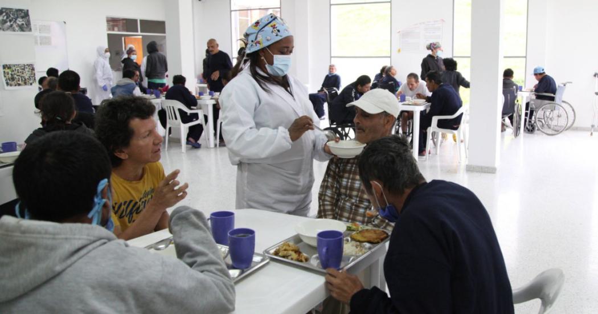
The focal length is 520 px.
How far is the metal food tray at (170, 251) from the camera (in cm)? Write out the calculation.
Edges: (147, 245), (255, 271)
Actual size ≈ 30.8 cm
Size in the image = sqrt((255 - 147)^2 + (271 - 245)^2) = 111 px
Distance from the camera = focal length * actual size / size in the image = 520 * 30.8 / 111 = 144.3 cm
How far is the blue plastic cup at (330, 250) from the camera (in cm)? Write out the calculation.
Edges: (330, 230), (330, 268)
Actual size ≈ 10.3 cm
Size in the image = 268 - 230 = 38 px
Distance from the camera = focal length * actual size / size in the image = 520 * 10.3 / 38 = 140.9 cm
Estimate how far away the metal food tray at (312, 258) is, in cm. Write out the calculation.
Edges: (264, 251), (384, 244)
Actual size ≈ 35.4 cm
Size in the image = sqrt((384 - 264)^2 + (251 - 244)^2) = 120 px
Distance from the camera = focal length * actual size / size in the image = 520 * 35.4 / 120 = 153.4 cm
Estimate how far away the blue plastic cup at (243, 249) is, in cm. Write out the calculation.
Edges: (241, 227), (241, 270)
Actual size ≈ 11.3 cm
Size in the image = 270 - 227 = 43 px
Distance from the camera = focal length * actual size / size in the image = 520 * 11.3 / 43 = 136.7 cm
